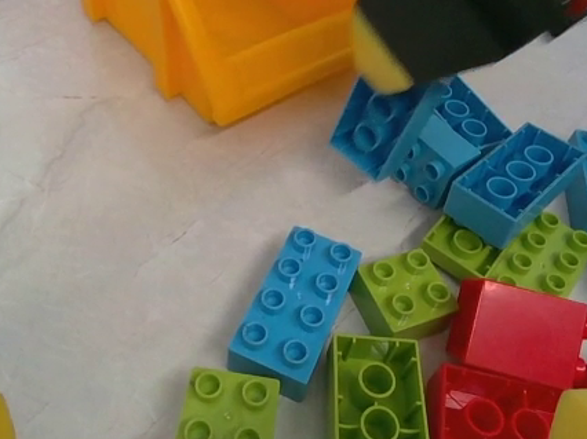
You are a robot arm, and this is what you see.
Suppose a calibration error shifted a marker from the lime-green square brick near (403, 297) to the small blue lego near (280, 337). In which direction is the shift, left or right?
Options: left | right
left
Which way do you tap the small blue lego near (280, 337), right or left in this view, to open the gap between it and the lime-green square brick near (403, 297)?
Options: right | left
left
